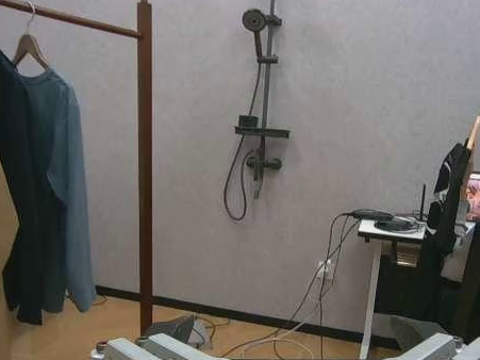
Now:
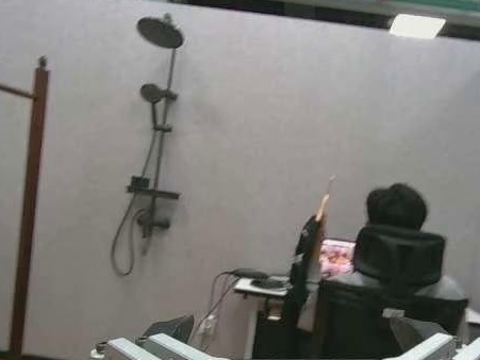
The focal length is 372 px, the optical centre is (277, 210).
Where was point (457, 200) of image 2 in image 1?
out of view
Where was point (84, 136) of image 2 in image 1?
[189, 78]
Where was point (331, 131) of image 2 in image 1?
[467, 40]
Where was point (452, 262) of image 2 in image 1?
out of view
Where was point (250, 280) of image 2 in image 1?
[373, 222]
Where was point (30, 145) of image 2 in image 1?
[143, 87]
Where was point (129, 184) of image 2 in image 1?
[236, 125]
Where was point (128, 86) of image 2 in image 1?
[229, 15]
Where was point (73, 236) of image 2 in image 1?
[188, 182]
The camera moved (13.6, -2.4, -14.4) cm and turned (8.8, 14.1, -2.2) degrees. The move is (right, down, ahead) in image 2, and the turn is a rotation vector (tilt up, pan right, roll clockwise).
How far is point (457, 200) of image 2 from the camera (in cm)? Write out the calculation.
Same point in image 1: out of view, so can't triangulate
Estimated depth ≈ 206.0 cm
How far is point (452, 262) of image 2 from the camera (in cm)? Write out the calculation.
Same point in image 1: out of view, so can't triangulate
Estimated depth ≈ 205.5 cm
